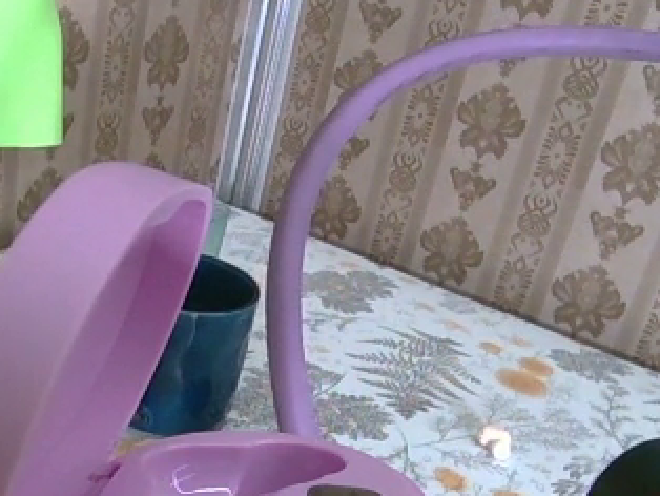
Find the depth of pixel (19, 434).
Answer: Pixel (19, 434) has a depth from the camera of 60 millimeters.
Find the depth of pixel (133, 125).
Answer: Pixel (133, 125) has a depth from the camera of 784 millimeters.
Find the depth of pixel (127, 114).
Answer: Pixel (127, 114) has a depth from the camera of 771 millimeters.
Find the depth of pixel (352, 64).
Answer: Pixel (352, 64) has a depth from the camera of 881 millimeters.
